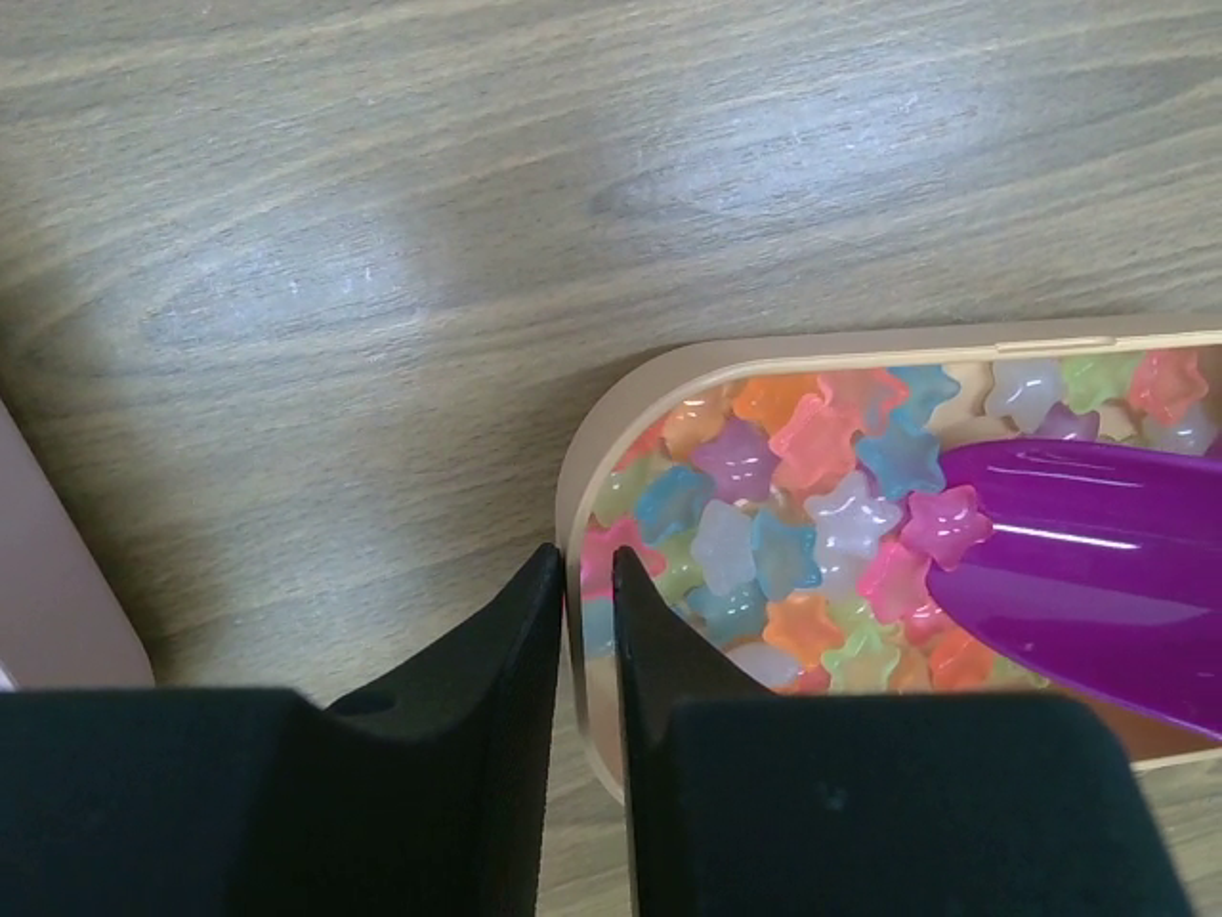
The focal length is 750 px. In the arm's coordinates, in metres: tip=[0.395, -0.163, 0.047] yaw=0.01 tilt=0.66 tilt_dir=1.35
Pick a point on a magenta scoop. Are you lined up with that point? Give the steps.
Magenta scoop: at (1093, 587)
Where the gripper would land, going straight down: (574, 537)
Error right in the image: about 0.114 m
Error up in the image: about -0.012 m
Image right, in the arm's axes = (cos(yaw), sin(yaw)) = (cos(0.01), sin(0.01)) = (1.000, 0.010)
Image up, in the arm's axes = (-sin(yaw), cos(yaw)) = (-0.010, 1.000)
Move = error right * image right + error up * image up = 0.114 * (1.000, 0.010) + (-0.012) * (-0.010, 1.000) = (0.114, -0.011) m
Goal = tip + move = (0.395, -0.163) + (0.114, -0.011) = (0.509, -0.174) m
Length of the move = sqrt(0.114^2 + (-0.011)^2) = 0.115 m
Lined up (within 0.02 m)? 0.115 >= 0.02, so no
